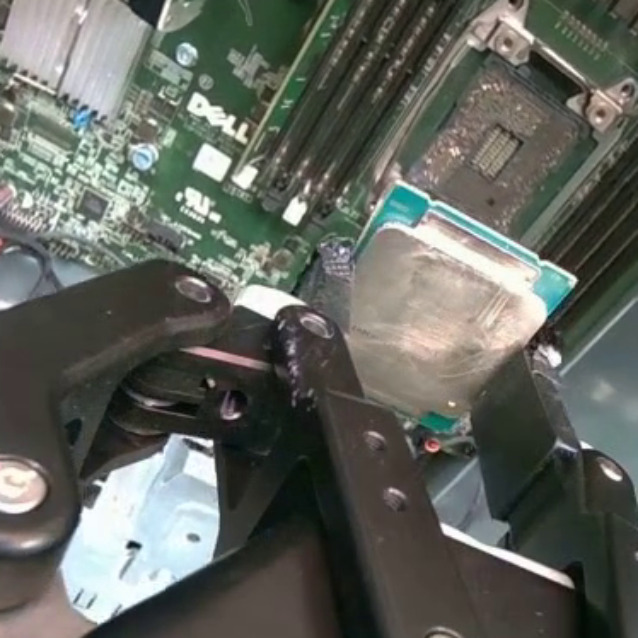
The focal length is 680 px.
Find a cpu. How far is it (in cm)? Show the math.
Position in the image: (446, 307)
Endpoints: (352, 268), (509, 354)
Span in pixels = sqrt((509 - 352)**2 + (354 - 268)**2) = 179 px
Real span ~ 4.0 cm
Distance = focal length * real span / span in pixels = 680 * 4.0 / 179 = 15.2 cm
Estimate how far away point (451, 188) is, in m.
0.280
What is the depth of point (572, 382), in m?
0.320
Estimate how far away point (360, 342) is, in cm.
14.9
